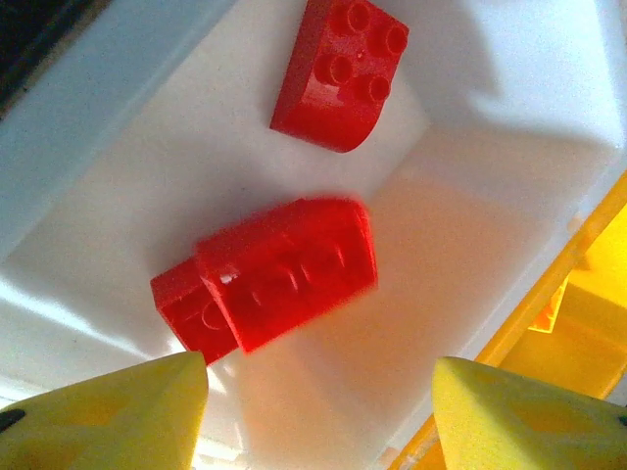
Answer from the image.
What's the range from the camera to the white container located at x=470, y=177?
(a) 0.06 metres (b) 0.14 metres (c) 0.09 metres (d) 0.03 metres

b

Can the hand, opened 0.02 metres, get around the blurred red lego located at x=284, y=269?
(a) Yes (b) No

b

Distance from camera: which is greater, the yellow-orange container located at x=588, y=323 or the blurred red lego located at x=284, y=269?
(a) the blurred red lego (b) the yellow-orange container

b

